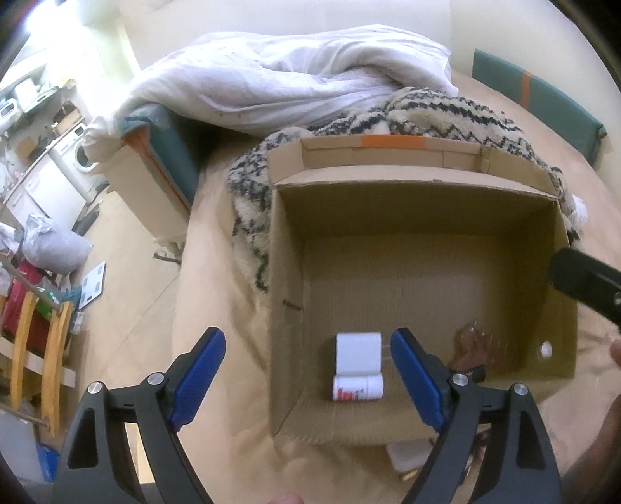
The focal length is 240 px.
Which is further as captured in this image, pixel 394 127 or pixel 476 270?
pixel 394 127

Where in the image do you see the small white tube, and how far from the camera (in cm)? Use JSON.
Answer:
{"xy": [357, 389], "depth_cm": 19.8}

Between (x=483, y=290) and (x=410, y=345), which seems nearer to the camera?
(x=410, y=345)

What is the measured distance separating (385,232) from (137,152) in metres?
0.43

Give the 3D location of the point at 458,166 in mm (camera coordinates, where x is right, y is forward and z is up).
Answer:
(231, 292, 150)

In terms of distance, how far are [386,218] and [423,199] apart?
0.05 metres

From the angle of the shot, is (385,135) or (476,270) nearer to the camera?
(476,270)

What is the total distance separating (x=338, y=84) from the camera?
438mm

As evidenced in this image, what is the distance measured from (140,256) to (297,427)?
1274mm

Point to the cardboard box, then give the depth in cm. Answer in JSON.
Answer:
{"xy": [287, 295], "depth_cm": 19.1}

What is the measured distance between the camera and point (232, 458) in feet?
0.61

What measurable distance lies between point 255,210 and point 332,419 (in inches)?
9.45

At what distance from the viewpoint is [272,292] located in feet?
0.50

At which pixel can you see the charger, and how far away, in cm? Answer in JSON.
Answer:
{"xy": [357, 352], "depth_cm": 20.7}

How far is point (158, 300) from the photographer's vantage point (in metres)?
0.89

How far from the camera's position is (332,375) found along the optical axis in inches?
8.84

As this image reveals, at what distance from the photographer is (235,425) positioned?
0.680 ft

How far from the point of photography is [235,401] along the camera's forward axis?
0.731ft

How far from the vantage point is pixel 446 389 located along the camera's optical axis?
63 millimetres

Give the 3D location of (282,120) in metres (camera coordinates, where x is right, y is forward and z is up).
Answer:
(-0.051, 0.423, 0.292)
